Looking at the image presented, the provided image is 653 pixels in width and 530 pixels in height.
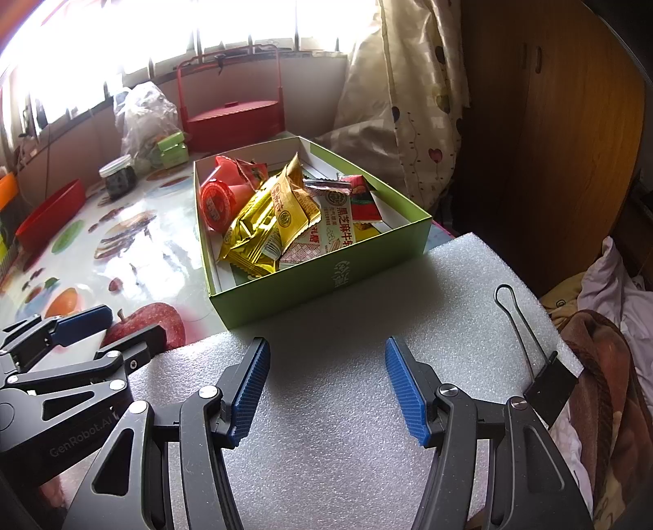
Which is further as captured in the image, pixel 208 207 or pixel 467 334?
pixel 208 207

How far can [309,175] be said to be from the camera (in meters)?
0.282

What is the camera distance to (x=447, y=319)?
0.438 ft

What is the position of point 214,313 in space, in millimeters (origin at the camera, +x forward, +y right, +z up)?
(150, -72, -24)

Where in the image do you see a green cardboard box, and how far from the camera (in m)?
(379, 252), 0.150 m

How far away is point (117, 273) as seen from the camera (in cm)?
17.8

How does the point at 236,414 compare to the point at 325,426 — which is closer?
the point at 236,414

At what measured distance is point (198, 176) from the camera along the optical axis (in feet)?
0.897

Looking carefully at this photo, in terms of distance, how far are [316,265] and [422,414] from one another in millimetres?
90

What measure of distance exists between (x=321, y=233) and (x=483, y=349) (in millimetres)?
123

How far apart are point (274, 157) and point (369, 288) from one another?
24.9cm

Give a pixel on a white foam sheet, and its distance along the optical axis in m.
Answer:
(351, 391), 0.110 m

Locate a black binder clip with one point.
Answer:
[547,383]

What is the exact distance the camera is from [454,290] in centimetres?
14.6

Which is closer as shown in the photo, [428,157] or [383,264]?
[383,264]

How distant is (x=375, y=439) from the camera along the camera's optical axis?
93 millimetres

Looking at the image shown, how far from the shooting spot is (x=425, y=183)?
0.561m

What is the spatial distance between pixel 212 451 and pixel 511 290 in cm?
18.7

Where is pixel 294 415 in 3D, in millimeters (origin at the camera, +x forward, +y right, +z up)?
(102, -14, -64)

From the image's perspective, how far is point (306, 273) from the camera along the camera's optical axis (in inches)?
5.24
